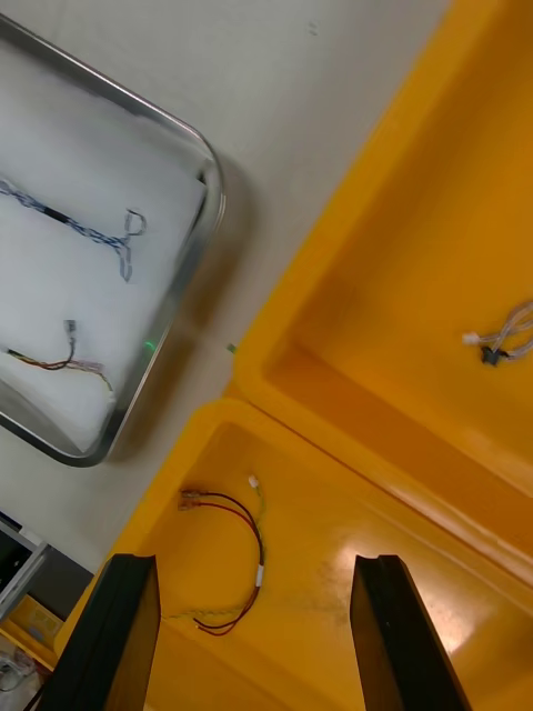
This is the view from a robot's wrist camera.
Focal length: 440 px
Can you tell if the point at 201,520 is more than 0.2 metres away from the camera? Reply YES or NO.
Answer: YES
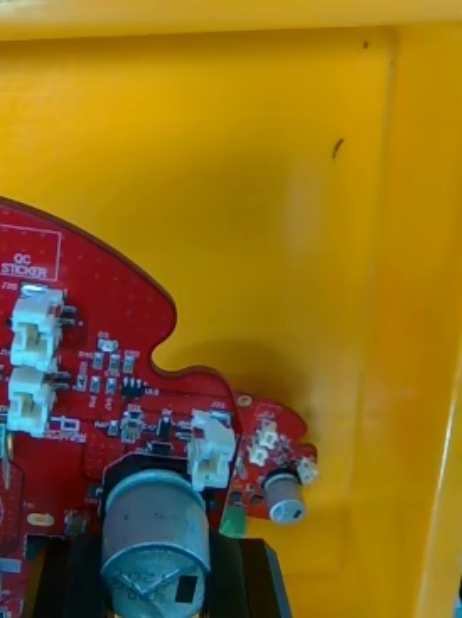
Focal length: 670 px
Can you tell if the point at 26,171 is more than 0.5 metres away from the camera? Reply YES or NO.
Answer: NO
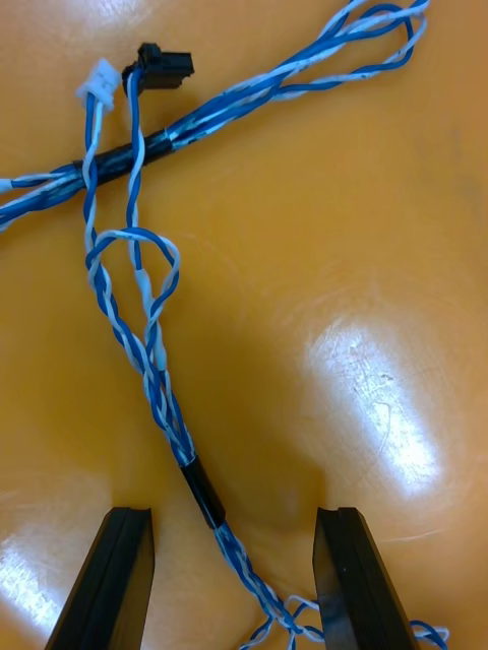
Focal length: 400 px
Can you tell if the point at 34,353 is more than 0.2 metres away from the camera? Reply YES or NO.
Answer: NO
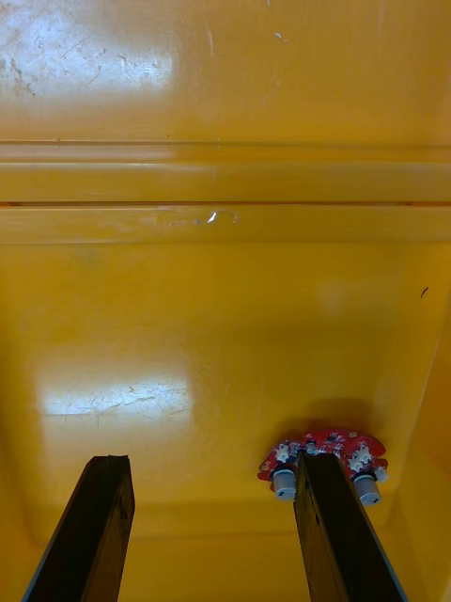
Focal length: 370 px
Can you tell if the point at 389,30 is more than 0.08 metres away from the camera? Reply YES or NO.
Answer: YES
